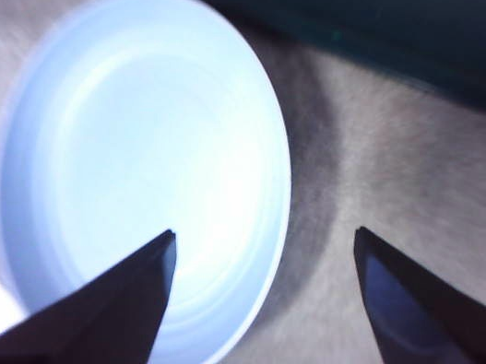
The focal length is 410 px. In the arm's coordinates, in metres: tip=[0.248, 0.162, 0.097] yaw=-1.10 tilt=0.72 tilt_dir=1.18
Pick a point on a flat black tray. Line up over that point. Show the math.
Flat black tray: pixel (378, 5)
Where the gripper would land: (342, 231)
Error right in the image ≈ 0.020 m
Error up in the image ≈ 0.097 m
Image right, in the arm's axes = (cos(yaw), sin(yaw)) = (cos(-1.10), sin(-1.10)) = (0.454, -0.891)
Image up, in the arm's axes = (-sin(yaw), cos(yaw)) = (0.891, 0.454)
Move = error right × image right + error up × image up = 0.020 × (0.454, -0.891) + 0.097 × (0.891, 0.454) = (0.096, 0.026) m
New position = tip + move = (0.248, 0.162) + (0.096, 0.026) = (0.344, 0.188) m
Distance to move = √(0.096² + 0.026²) = 0.099 m
Lined up before moving (within 0.02 m)? 0.099 ≥ 0.02, so no
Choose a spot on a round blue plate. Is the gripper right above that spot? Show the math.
Round blue plate: pixel (83, 106)
Where the gripper would land: (342, 231)
Error right in the image ≈ -0.164 m
Error up in the image ≈ 0.071 m
Image right, in the arm's axes = (cos(yaw), sin(yaw)) = (cos(-1.10), sin(-1.10)) = (0.454, -0.891)
Image up, in the arm's axes = (-sin(yaw), cos(yaw)) = (0.891, 0.454)
Move = error right × image right + error up × image up = -0.164 × (0.454, -0.891) + 0.071 × (0.891, 0.454) = (-0.011, 0.178) m
New position = tip + move = (0.248, 0.162) + (-0.011, 0.178) = (0.237, 0.340) m
Distance to move = √((-0.011)² + 0.178²) = 0.178 m
Lined up (within 0.02 m)? 0.178 ≥ 0.02, so no
